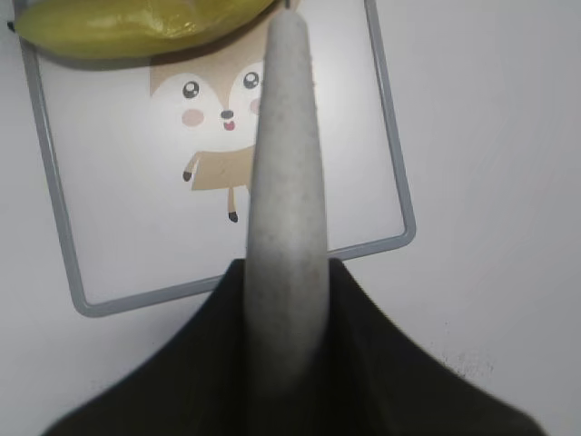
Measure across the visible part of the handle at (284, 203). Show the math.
Physical span ≈ 1.6 cm
Opposite edges: (250, 203), (324, 203)
Span in the image = 324 − 250 = 74 px
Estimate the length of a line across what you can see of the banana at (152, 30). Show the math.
Physical span ≈ 12.2 cm
Opposite edges: (15, 30), (235, 30)
Span in the image = 235 − 15 = 220 px
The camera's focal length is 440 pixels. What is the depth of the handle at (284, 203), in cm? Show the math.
Distance from the camera = focal length × physical span / span in the image = 440 × 1.6 / 74 = 9.5 cm
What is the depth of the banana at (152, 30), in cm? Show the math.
Distance from the camera = focal length × physical span / span in the image = 440 × 12.2 / 220 = 24.4 cm
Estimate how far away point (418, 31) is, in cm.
30.1
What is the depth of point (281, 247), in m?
0.090
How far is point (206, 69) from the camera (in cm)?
28.4
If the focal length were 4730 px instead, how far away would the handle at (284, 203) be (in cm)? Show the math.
Distance from the camera = focal length × physical span / span in the image = 4730 × 1.6 / 74 = 102.3 cm
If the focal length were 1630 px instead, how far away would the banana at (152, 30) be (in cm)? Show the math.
Distance from the camera = focal length × physical span / span in the image = 1630 × 12.2 / 220 = 90.4 cm
